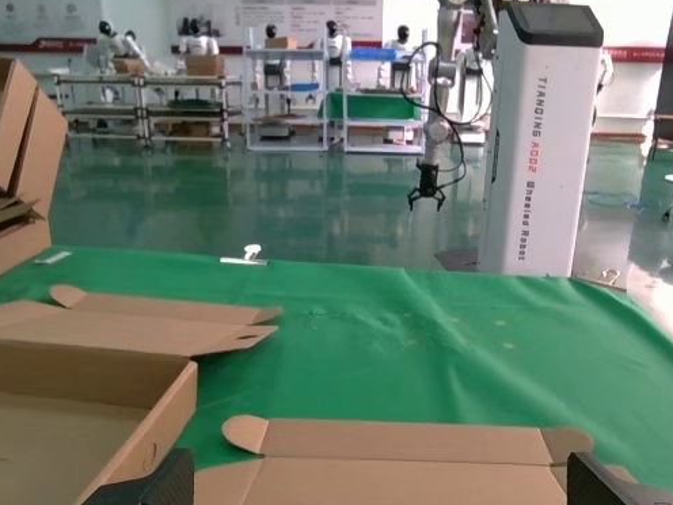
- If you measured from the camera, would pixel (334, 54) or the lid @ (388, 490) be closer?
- That's the lid @ (388, 490).
